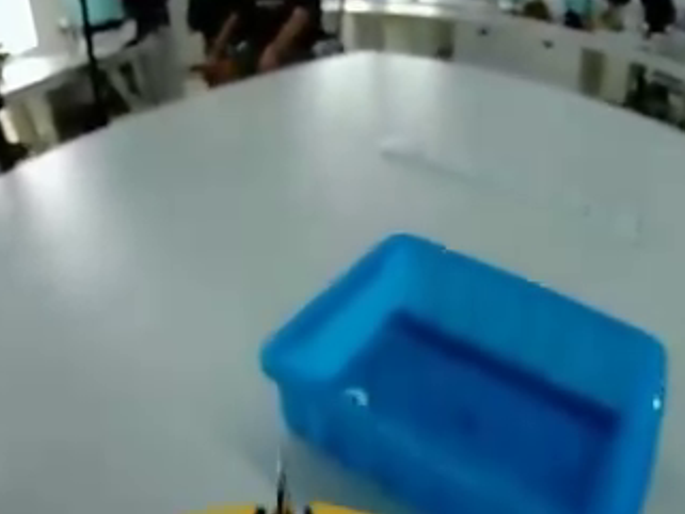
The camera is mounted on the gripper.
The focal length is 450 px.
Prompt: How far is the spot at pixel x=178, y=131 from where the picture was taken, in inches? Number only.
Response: 23.6

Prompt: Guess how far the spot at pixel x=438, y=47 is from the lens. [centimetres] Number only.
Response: 309.2

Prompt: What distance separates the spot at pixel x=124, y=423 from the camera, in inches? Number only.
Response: 8.3

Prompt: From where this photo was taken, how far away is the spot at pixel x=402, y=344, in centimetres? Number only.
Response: 26.0

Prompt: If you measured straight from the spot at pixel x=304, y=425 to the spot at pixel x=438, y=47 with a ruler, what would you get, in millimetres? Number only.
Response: 3416

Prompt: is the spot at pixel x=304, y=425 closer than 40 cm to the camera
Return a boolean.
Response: true

